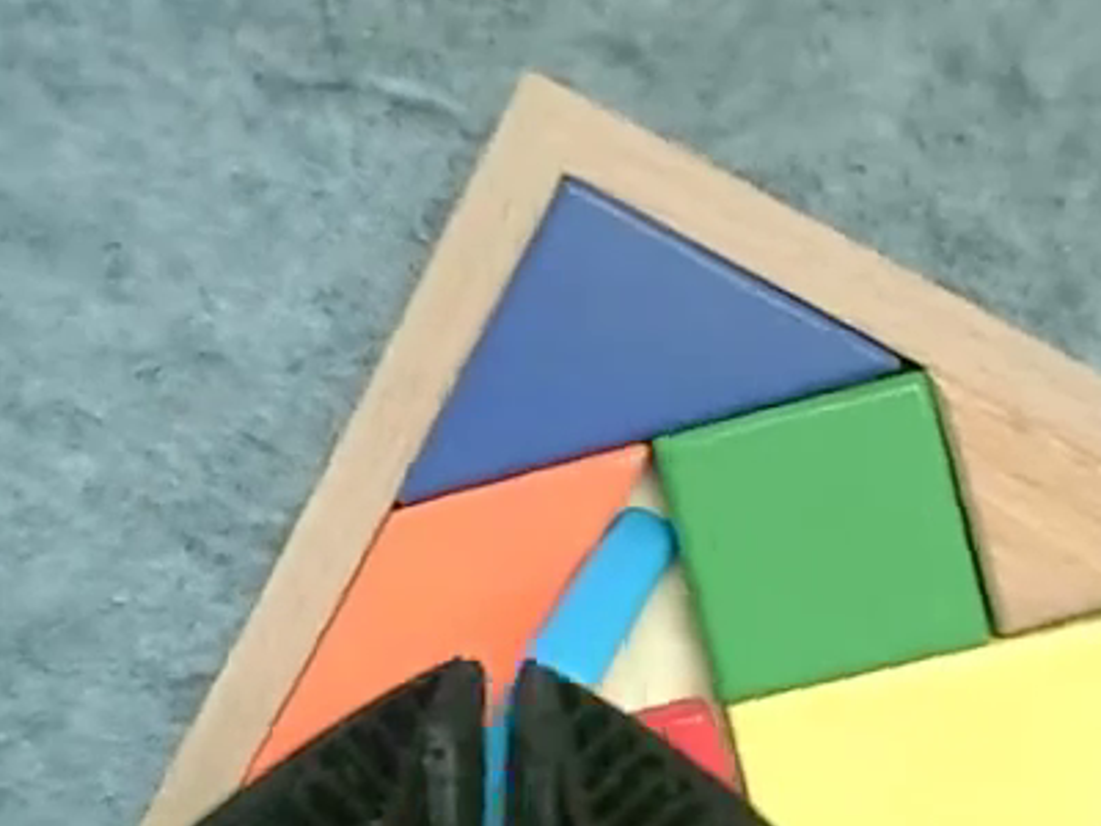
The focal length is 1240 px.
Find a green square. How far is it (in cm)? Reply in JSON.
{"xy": [824, 532], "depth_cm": 15.8}
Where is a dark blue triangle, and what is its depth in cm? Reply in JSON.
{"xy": [620, 326], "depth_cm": 16.0}
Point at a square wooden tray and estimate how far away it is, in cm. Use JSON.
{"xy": [529, 125], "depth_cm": 16.0}
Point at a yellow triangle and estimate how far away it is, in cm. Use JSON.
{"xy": [981, 764], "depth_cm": 16.0}
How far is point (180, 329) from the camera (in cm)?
17.3
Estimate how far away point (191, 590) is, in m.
0.176
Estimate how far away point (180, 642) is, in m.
0.177
